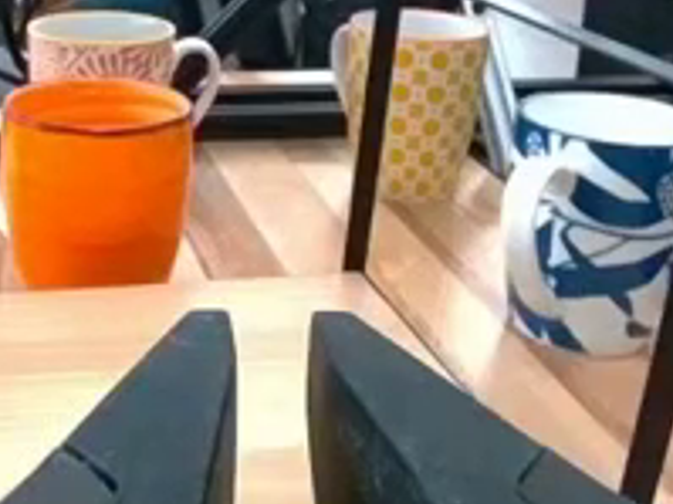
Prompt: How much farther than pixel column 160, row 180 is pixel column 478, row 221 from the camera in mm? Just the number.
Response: 172

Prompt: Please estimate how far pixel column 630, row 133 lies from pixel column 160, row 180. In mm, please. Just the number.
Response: 211

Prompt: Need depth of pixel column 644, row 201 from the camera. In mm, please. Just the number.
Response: 504

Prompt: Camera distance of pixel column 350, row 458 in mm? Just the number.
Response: 91

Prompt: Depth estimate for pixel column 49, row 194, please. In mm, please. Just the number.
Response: 473

